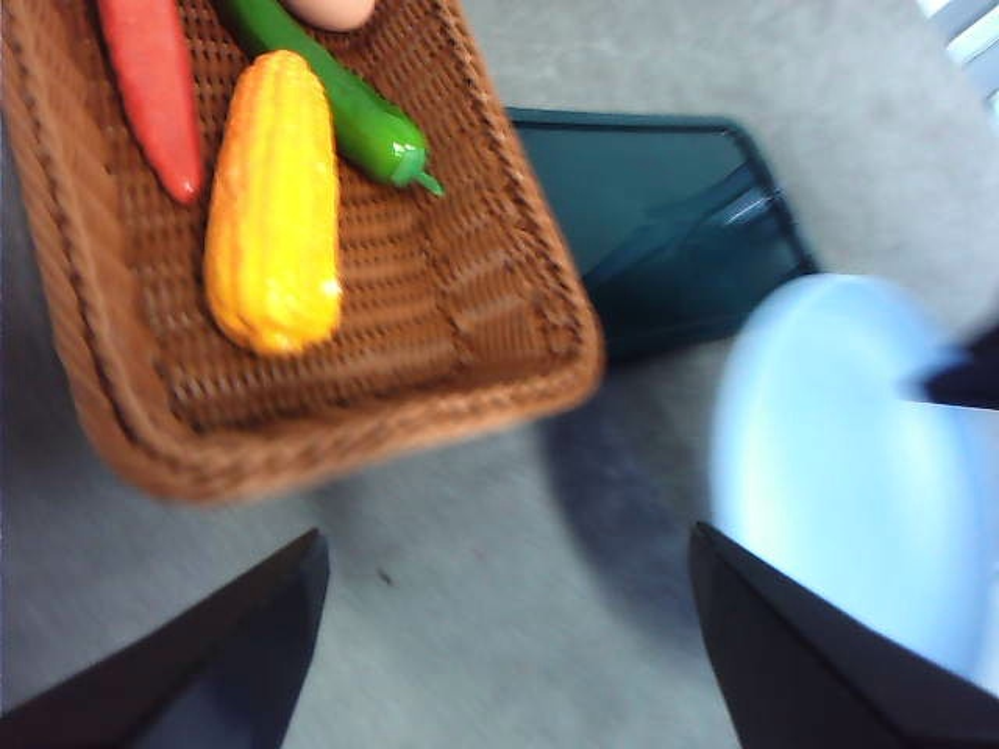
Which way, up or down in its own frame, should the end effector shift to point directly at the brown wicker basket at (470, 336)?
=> To aim directly at the brown wicker basket at (470, 336), the end effector must shift, in its own frame, down.
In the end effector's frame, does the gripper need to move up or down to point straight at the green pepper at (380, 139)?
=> In the gripper frame, the vertical direction toward the green pepper at (380, 139) is up.
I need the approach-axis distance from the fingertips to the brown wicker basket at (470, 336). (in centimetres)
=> 21.6 centimetres in the pointing direction.
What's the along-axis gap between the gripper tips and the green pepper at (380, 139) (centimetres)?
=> Approx. 23.6 centimetres.
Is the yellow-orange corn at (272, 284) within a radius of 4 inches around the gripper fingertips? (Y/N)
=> N
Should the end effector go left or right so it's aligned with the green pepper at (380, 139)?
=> Easy: left.
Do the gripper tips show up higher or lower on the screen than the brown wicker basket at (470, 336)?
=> The gripper tips are lower in the photo.
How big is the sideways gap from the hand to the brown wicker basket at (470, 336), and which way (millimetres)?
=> Roughly 20 millimetres to the left for the brown wicker basket at (470, 336).
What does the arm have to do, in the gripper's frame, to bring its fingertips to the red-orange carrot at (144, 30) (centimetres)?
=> In the gripper's frame, the offset from the fingertips to the red-orange carrot at (144, 30) is 14.7 centimetres to the left, 10.1 centimetres up and 20.7 centimetres forward.
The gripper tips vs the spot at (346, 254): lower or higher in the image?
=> The gripper tips are lower in the image.
